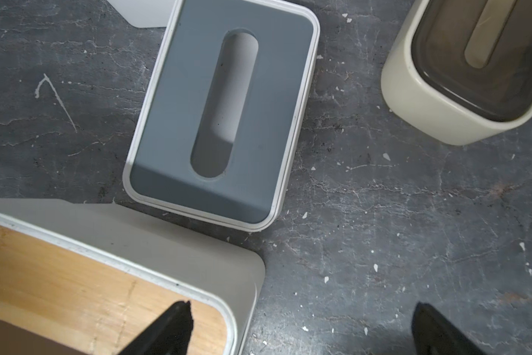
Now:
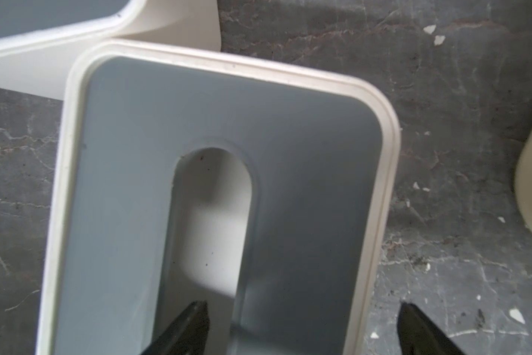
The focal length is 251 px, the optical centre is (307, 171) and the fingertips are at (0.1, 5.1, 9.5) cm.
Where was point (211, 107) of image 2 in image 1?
[242, 14]
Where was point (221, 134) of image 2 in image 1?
[245, 25]
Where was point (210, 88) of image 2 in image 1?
[243, 6]
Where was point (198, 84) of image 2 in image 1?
[239, 4]
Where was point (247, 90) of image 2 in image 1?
[258, 9]
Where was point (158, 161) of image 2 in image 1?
[215, 36]
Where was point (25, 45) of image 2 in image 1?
out of view
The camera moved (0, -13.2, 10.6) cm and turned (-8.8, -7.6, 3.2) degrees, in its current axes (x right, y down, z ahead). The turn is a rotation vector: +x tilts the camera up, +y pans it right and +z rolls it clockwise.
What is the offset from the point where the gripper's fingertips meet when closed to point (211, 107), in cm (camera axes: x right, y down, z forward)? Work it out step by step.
Match in image 1: (242, 14)
Lens distortion: small, but non-square pixels can throw off triangulation
Depth ≈ 9.3 cm
Right of the camera ≈ -3.5 cm
Down from the camera ≈ -2.2 cm
From the fingertips = (right, down, depth) − fingertips = (-3.5, -2.2, 9.3) − (0.1, 5.1, 9.5) = (-3.6, -7.3, -0.2) cm
Is that point where the fingertips would close? no
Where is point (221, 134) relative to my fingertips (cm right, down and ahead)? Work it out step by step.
Match in image 1: (245, 25)
Lens distortion: small, but non-square pixels can throw off triangulation
Depth ≈ 9.4 cm
Right of the camera = (x − centre x) × depth / focal length = (221 − 307) × 9.4 / 251 = -3.2 cm
Down from the camera = (y − centre y) × depth / focal length = (134 − 171) × 9.4 / 251 = -1.4 cm
From the fingertips = (right, down, depth) − fingertips = (-3.2, -1.4, 9.4) − (0.1, 5.1, 9.5) = (-3.3, -6.5, -0.1) cm
Is that point where the fingertips would close? no
